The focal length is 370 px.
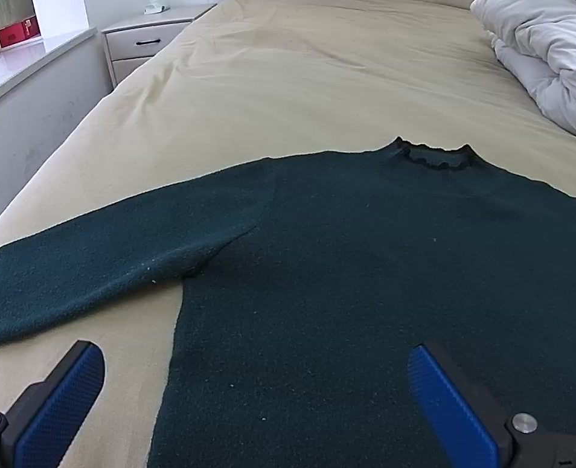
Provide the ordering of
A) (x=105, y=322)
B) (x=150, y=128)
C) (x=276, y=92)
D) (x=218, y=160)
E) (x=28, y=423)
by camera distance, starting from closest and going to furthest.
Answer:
1. (x=28, y=423)
2. (x=105, y=322)
3. (x=218, y=160)
4. (x=150, y=128)
5. (x=276, y=92)

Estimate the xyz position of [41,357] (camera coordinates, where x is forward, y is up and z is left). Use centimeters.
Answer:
(21.7, -9.2, 17.8)

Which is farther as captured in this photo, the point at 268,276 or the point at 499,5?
the point at 499,5

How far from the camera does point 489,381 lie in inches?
8.38

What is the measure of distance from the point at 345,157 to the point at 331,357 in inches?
9.31

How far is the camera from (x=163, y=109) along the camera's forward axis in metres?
0.50

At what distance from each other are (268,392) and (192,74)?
22.77 inches

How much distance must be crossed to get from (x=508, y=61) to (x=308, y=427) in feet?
3.14

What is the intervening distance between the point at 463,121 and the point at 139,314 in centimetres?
49.3

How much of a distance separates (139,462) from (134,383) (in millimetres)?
54

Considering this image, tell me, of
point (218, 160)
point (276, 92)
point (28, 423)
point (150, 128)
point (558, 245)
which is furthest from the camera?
point (276, 92)

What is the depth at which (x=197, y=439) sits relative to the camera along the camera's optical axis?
183mm

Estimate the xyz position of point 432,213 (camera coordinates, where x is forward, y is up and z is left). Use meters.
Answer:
(0.337, 0.019, -0.139)

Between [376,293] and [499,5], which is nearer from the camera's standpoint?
[376,293]

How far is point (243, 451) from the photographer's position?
18.0 cm

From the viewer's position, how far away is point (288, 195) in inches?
13.55

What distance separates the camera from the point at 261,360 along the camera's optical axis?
22.3 centimetres

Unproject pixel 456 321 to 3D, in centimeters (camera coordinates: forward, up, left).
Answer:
(24.8, -6.4, -12.5)

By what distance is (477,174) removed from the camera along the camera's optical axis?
0.39m

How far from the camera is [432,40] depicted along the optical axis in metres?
0.88

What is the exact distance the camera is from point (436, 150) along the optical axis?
0.42m

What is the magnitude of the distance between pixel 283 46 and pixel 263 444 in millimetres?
764

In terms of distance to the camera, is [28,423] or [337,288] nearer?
[28,423]
